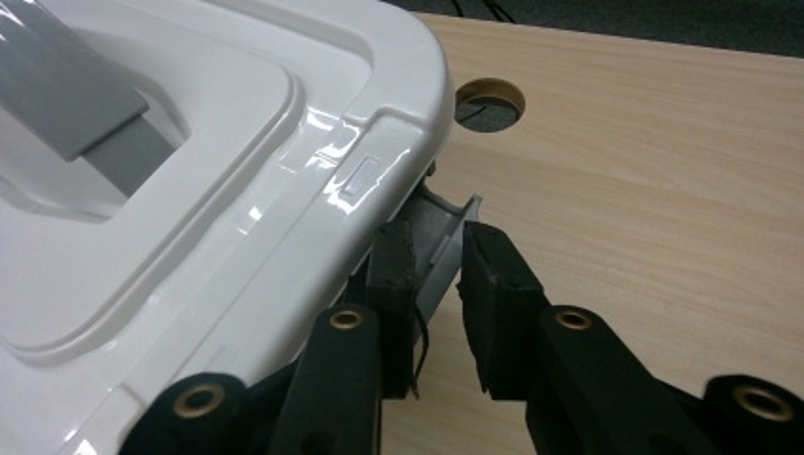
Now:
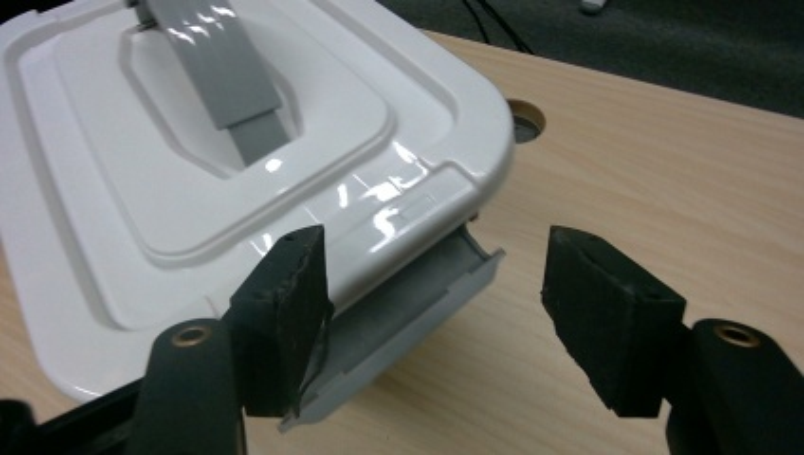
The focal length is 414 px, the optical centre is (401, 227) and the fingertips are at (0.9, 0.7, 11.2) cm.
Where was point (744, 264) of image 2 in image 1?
[778, 251]
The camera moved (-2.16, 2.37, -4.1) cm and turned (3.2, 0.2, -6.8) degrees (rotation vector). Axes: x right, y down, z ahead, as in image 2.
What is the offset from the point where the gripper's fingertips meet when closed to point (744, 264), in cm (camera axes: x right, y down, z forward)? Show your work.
In image 1: (778, 251)
Lens distortion: small
Without the rotation = (778, 251) rotated by (-3.2, -0.2, 6.8) degrees = (771, 319)
Shift in y = 319 − 264 = 55 px
Pixels from centre = 319 − 227 = 92 px
Depth = (focal length × move down − pixels from centre × move ahead) ÷ shift = (414 × 2.37 − 92 × (-4.1)) ÷ 55 = (981.18 − (-377.2)) ÷ 55 = 1358.38 ÷ 55 = 24.7 cm
Right of the camera ≈ 20.7 cm
Down from the camera ≈ 2.3 cm
From the fingertips = (right, down, depth) − fingertips = (20.7, 2.3, 24.7) − (0.9, 0.7, 11.2) = (19.8, 1.6, 13.5) cm
Is that point where the fingertips would close? no
